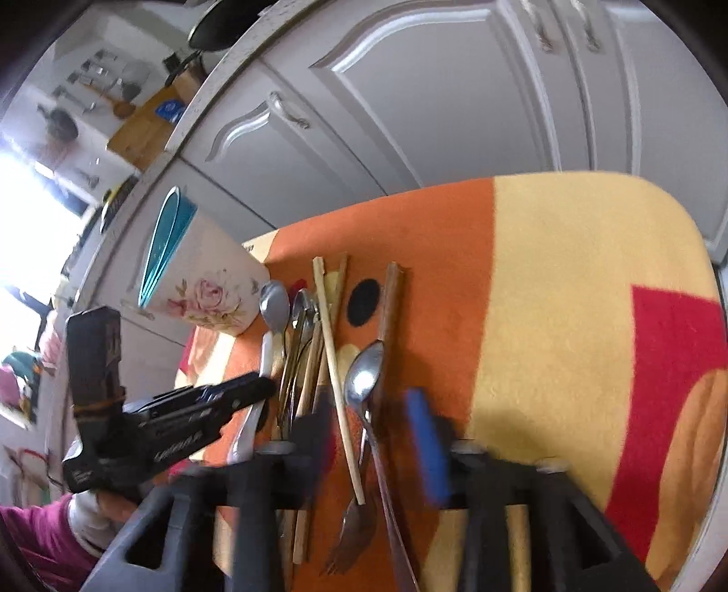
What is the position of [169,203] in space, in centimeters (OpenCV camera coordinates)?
(-22.0, -13.3, 23.4)

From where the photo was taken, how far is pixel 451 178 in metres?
0.486

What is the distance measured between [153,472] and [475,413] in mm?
176

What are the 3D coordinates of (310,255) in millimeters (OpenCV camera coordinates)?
(-55, -66, 264)

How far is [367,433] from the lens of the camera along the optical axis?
0.477ft

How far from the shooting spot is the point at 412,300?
0.175 meters

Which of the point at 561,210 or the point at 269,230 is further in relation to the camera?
the point at 269,230

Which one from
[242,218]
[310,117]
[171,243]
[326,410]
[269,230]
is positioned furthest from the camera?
[269,230]

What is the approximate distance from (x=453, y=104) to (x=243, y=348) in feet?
1.499

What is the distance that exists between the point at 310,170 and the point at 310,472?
64.4 cm

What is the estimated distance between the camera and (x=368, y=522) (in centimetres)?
12.6

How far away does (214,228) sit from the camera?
0.230 m

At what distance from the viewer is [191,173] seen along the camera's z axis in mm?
613

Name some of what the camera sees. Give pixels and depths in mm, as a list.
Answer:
- white spoon (266, 355): 229 mm
- fork (351, 533): 126 mm
- floral cup (209, 282): 226 mm
- steel spoon (364, 374): 149 mm
- pale chopstick (334, 378): 179 mm
- cloth (568, 295): 118 mm

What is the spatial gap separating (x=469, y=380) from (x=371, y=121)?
477mm

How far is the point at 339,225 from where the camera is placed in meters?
0.257

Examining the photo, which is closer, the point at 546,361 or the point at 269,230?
the point at 546,361

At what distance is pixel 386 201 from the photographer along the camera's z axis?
9.12 inches
